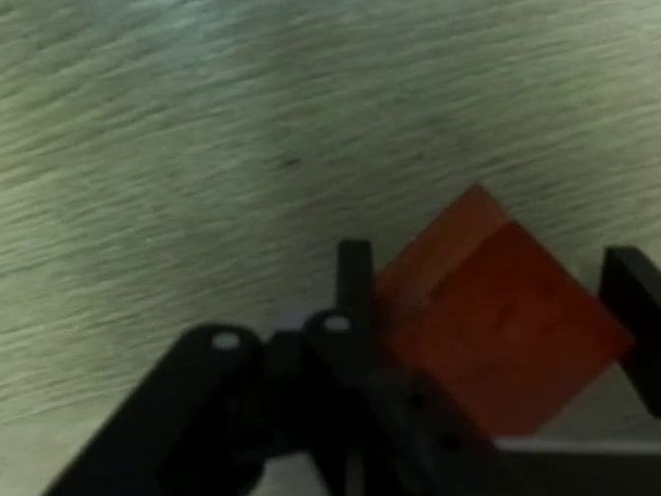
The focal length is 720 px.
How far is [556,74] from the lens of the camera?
0.179m

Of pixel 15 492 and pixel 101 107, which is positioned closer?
pixel 101 107

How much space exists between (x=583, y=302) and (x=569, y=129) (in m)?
0.055

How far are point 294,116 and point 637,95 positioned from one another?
0.087 m

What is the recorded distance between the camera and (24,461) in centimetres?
20.0

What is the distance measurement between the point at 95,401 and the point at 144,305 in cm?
3.0

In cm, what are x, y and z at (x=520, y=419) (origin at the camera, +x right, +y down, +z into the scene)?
(4.0, 3.6, 15.2)

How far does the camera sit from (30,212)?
18.4cm

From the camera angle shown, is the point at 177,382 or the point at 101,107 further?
the point at 101,107

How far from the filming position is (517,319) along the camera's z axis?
149 millimetres

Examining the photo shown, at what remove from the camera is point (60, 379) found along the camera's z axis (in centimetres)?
19.5

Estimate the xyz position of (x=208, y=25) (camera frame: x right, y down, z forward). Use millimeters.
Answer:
(-30, -54, 174)

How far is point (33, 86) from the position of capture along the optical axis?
176mm

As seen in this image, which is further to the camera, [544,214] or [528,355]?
[544,214]

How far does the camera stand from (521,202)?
18.6 centimetres

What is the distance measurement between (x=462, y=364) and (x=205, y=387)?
0.064 m

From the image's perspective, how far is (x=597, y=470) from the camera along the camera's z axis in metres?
0.092
